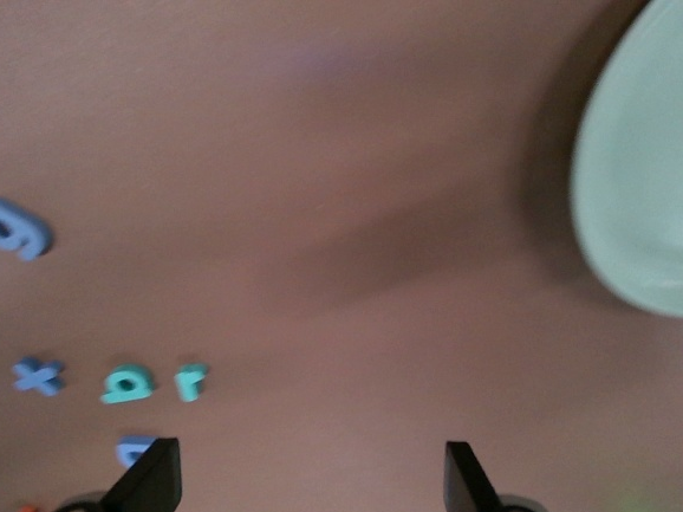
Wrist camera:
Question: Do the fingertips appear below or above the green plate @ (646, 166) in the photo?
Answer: below

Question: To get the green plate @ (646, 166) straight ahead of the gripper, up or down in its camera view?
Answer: up

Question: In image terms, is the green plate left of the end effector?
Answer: nope

